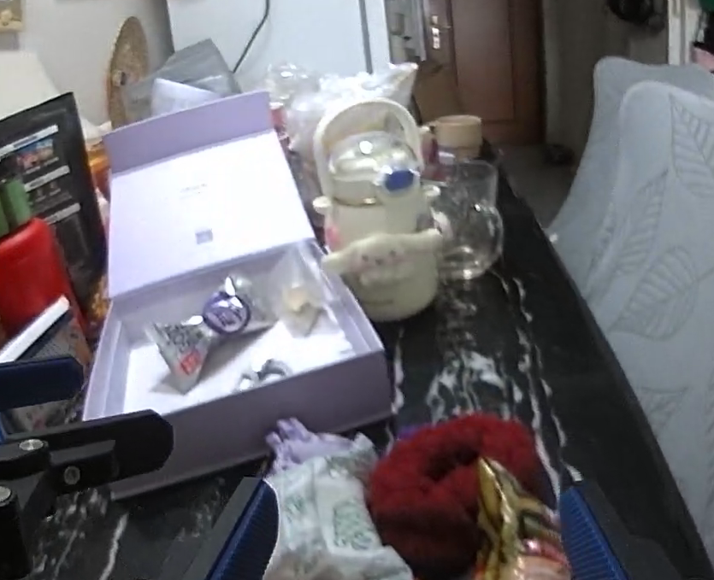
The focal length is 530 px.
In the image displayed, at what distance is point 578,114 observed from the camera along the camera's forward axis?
128.51 inches

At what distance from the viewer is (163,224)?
55.9 centimetres

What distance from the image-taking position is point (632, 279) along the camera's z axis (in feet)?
1.720

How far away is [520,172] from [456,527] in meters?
3.363

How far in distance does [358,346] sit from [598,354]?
0.200 m

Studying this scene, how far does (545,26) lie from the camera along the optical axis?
336.4cm

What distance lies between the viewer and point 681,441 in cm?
39.4

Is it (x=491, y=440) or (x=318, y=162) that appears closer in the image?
(x=491, y=440)

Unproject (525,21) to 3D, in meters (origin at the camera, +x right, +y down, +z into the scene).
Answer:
(1.198, -2.068, 3.477)

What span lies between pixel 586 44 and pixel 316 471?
3448mm

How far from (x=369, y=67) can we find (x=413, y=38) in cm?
284.8

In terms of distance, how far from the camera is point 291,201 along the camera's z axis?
1.887ft

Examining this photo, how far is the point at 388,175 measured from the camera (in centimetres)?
41.3

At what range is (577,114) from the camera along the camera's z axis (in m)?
3.264

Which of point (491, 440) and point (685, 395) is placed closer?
point (491, 440)

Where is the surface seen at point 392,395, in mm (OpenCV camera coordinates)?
(26, 81, 395)

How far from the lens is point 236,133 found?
65.6cm

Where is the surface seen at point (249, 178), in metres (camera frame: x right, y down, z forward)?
(-0.128, -0.132, 0.603)

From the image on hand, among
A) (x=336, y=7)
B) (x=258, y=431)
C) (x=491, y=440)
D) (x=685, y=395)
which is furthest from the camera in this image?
(x=336, y=7)

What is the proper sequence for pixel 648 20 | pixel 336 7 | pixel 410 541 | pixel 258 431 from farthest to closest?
pixel 648 20 → pixel 336 7 → pixel 258 431 → pixel 410 541

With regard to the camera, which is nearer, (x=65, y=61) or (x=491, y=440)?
(x=491, y=440)

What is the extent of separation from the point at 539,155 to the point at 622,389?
143.68 inches

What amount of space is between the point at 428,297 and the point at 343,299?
83 millimetres
